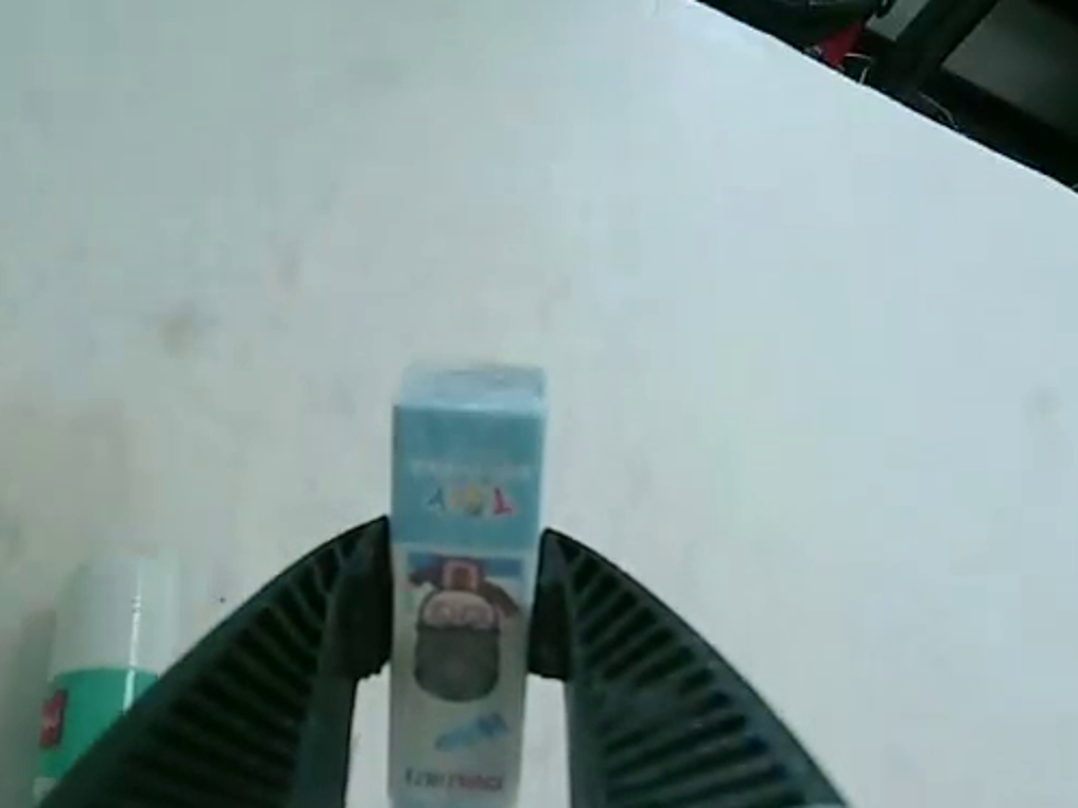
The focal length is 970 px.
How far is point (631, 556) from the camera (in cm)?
26.5
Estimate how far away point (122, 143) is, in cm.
28.5
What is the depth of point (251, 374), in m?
0.253
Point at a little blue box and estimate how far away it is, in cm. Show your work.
Location: (467, 461)
Edge pixels: (393, 608), (532, 612)
Size in pixels = √((532 - 393)² + (612 - 608)²) = 139 px
Physical size ≈ 1.8 cm
Depth = focal length · physical size / size in pixels = 970 · 1.8 / 139 = 12.6 cm
